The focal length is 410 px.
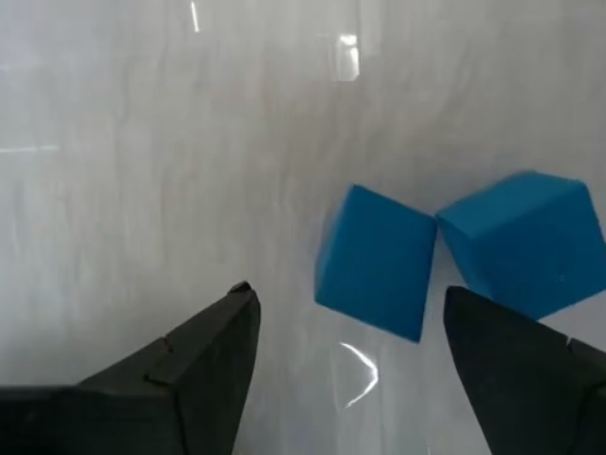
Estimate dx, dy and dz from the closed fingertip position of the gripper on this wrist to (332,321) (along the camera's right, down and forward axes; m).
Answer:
(-0.004, 0.010, 0.022)

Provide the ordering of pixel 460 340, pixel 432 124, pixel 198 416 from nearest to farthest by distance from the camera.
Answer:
pixel 198 416, pixel 460 340, pixel 432 124

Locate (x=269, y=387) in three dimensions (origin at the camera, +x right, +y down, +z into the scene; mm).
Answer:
(-11, 53, 137)

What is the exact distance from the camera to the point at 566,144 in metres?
0.116

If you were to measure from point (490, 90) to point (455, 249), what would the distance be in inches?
1.80

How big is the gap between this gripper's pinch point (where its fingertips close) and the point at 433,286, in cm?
3.3

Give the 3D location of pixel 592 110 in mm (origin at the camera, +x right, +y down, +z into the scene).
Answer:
(83, -33, 114)

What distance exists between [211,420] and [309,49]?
9.3 cm

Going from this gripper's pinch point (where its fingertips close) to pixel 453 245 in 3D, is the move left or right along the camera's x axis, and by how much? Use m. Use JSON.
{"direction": "right", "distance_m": 0.029}

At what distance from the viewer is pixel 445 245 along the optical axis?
0.404 feet

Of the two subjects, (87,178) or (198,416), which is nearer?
(198,416)

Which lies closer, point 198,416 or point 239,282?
point 198,416

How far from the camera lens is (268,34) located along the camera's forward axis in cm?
11.1

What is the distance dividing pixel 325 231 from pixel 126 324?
70mm

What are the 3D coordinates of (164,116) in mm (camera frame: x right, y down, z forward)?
(-39, -31, 116)

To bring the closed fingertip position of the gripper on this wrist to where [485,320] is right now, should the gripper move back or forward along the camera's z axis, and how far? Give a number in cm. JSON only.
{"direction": "back", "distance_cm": 2.5}

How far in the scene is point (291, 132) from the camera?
0.117 m

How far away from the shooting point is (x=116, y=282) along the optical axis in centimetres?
12.8

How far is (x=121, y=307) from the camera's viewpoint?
0.427ft

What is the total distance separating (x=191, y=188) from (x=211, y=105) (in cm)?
2.5

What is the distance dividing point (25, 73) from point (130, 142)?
3.3 cm

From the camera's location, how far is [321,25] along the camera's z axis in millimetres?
110

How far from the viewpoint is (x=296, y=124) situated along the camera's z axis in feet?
0.381

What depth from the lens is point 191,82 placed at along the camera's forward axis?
0.374 ft

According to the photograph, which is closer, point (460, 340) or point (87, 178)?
point (460, 340)

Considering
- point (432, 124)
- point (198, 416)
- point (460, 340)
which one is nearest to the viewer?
point (198, 416)

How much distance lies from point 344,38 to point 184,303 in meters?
0.091
